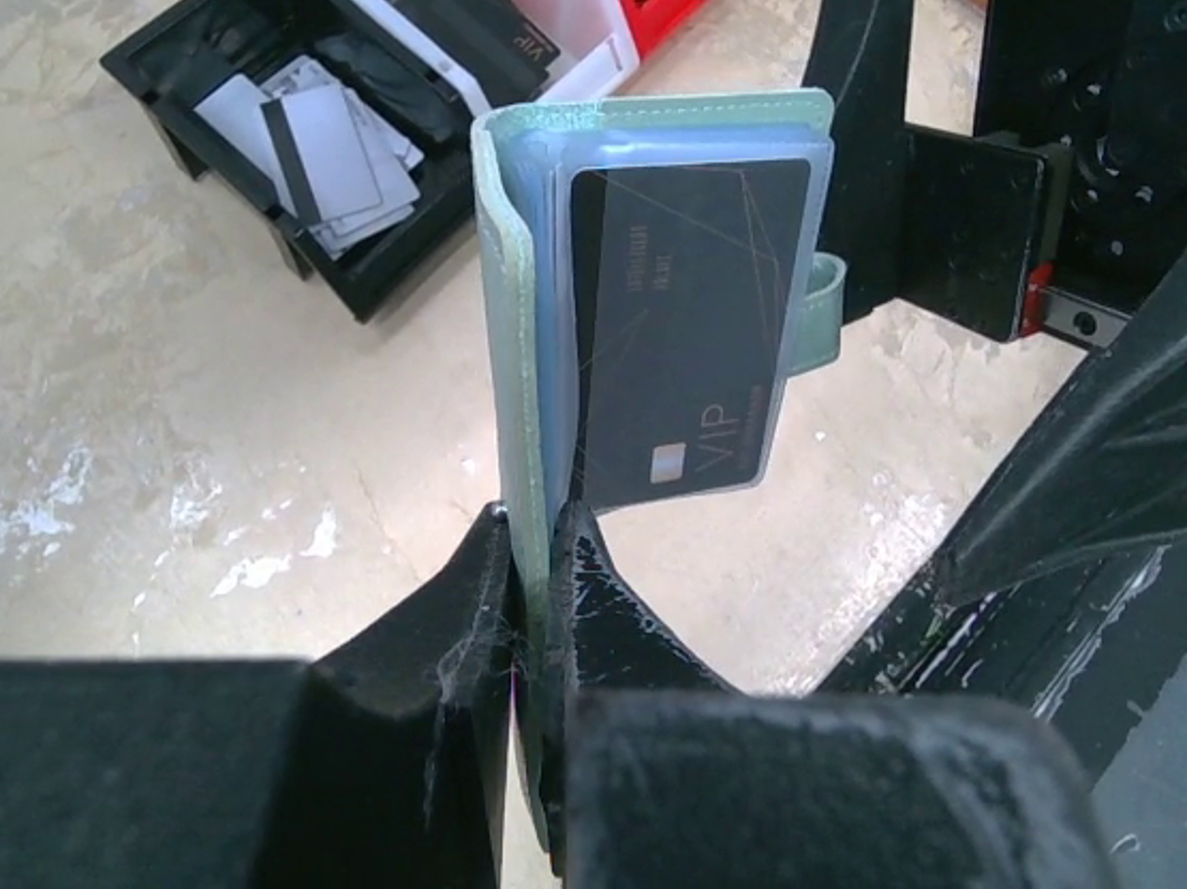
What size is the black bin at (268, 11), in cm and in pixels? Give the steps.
Real size ≈ 18.4 cm
Edge pixels: (180, 1), (442, 241)
Size in the image = sqrt((442 - 180)^2 + (241 - 1)^2) = 355 px
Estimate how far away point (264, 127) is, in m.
0.49
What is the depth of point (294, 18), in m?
0.50
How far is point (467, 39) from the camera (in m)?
0.52
